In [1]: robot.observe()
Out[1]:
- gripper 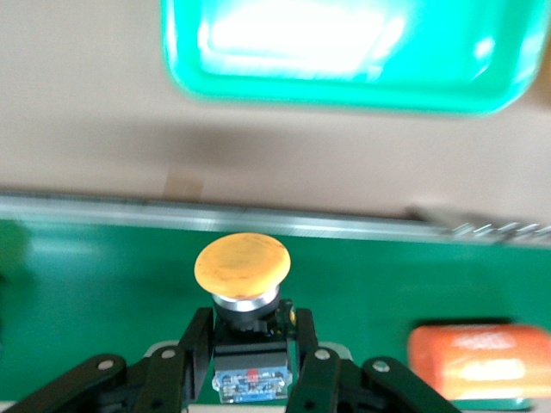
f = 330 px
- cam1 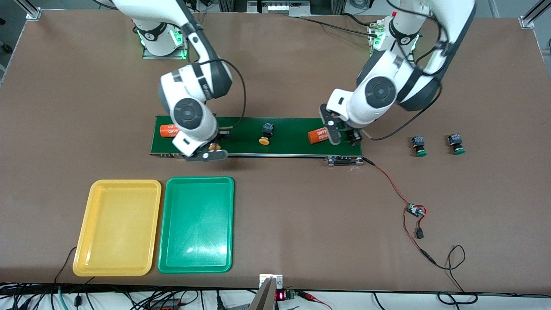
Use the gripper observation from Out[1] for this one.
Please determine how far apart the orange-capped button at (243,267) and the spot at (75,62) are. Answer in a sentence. The distance is about 20.7 cm.
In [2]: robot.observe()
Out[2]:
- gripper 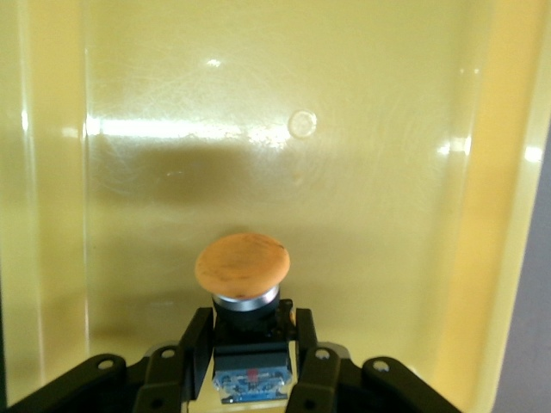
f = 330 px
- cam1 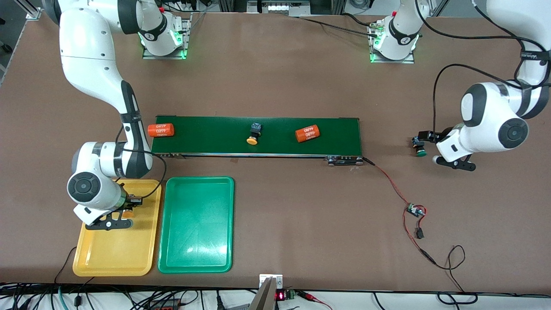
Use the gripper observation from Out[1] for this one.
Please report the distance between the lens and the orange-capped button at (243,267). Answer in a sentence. I'd say 13.2 cm.
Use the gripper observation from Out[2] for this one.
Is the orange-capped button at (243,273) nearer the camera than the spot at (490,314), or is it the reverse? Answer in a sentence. The orange-capped button at (243,273) is nearer the lens.
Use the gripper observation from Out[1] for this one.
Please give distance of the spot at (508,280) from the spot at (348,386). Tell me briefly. Just about 19.2 cm.
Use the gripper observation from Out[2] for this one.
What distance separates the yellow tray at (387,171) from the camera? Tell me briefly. Looks like 19.7 cm.
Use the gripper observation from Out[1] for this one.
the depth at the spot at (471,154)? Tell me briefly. About 27.1 cm from the camera.
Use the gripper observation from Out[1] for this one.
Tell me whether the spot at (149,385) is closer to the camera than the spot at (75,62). Yes
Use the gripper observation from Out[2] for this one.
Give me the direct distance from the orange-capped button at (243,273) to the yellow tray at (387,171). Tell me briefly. Close to 11.1 cm.
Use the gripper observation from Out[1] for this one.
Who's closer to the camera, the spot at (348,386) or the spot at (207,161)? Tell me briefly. The spot at (348,386), by the look of it.
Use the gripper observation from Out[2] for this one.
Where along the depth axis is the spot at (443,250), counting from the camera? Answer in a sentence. It's about 21.5 cm away.
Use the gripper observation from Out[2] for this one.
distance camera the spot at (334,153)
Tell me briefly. Looks like 18.8 cm.
